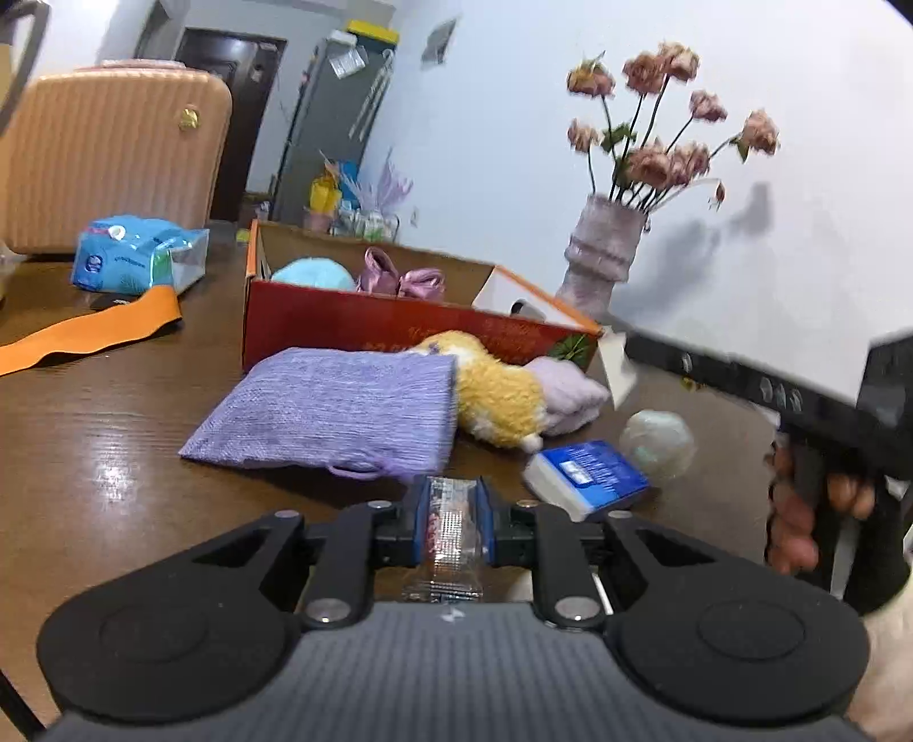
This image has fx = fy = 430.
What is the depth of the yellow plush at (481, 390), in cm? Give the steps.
Real size ≈ 4.9 cm
Endpoints: (460, 426), (500, 361)
Size in pixels = √((500 − 460)² + (426 − 361)²) = 76 px
Distance = focal length × real size / size in pixels = 430 × 4.9 / 76 = 27.7 cm
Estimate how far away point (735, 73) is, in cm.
60.2
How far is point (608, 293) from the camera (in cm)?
76.6
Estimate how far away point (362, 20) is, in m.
2.523
